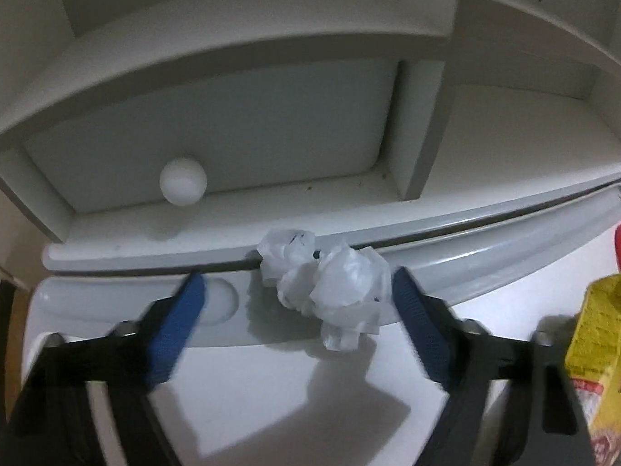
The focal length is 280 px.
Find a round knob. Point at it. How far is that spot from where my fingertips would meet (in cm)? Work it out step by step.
Where the fingertips would meet: at (294, 272), depth ≈ 13.1 cm
Round knob: at (183, 182), depth ≈ 13.6 cm
Ahead = object depth - fingertip depth = 13.6 - 13.1 = 0.5 cm
Right of the fingertips ≈ -5.7 cm
Down from the fingertips ≈ -4.4 cm
Distance = √(ahead² + right² + down²) = √(0.5² + (-5.7)² + (-4.4)²) = 7.2 cm
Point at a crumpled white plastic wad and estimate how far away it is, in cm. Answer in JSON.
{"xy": [325, 284], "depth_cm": 9.9}
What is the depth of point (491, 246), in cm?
14.5
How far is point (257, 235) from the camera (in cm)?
15.6
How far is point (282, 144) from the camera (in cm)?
14.8
